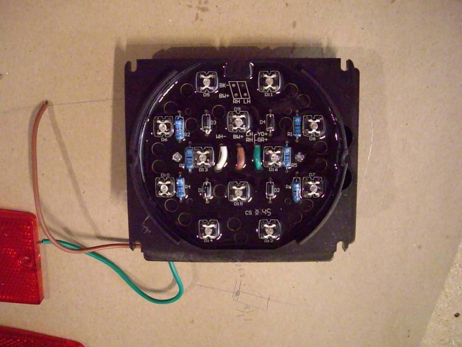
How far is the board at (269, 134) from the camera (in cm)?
18.2
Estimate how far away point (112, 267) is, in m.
0.21
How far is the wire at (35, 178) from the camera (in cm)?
20.1
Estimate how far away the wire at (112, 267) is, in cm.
21.1
